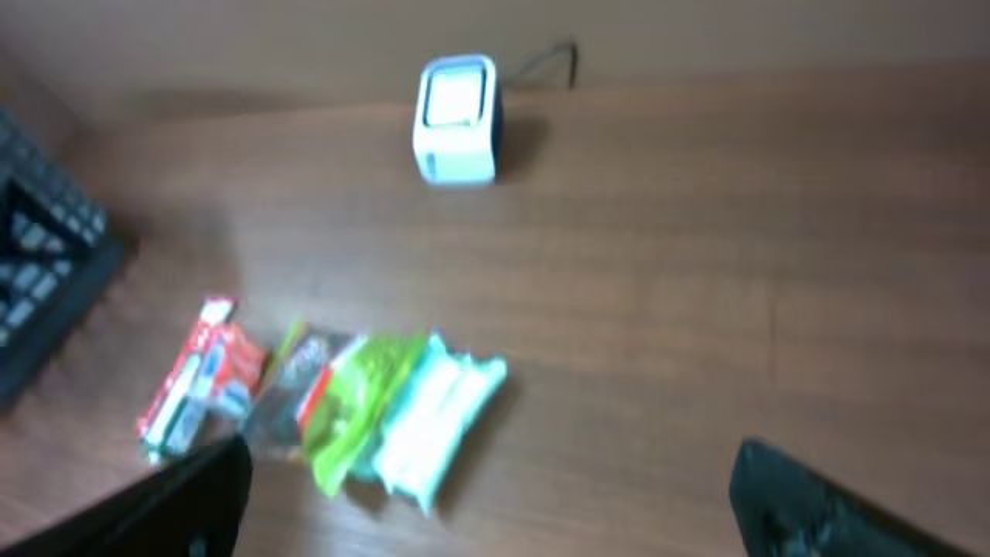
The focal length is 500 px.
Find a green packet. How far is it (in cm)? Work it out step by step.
Position in the image: (365, 384)
Opposite edges: (313, 470), (393, 336)
Size in pixels = √((393 - 313)² + (470 - 336)²) = 156 px
True size ≈ 12.4 cm
Distance from the camera = focal length × true size / size in pixels = 500 × 12.4 / 156 = 39.7 cm
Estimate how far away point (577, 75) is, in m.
0.634
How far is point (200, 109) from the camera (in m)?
0.826
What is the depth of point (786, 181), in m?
0.484
